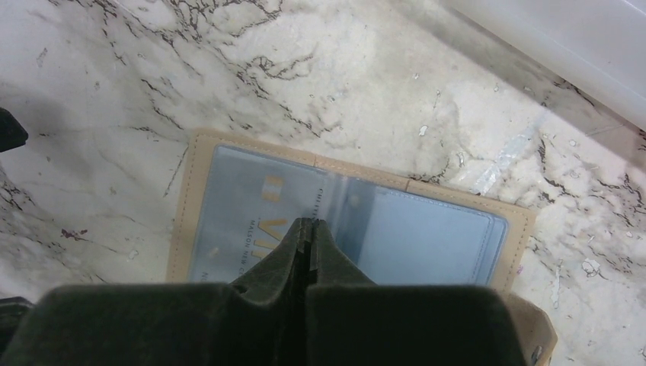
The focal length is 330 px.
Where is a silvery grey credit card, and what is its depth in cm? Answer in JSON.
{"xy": [418, 240], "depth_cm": 15.1}
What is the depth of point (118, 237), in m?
0.166
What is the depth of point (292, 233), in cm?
12.1
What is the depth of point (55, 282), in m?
0.173
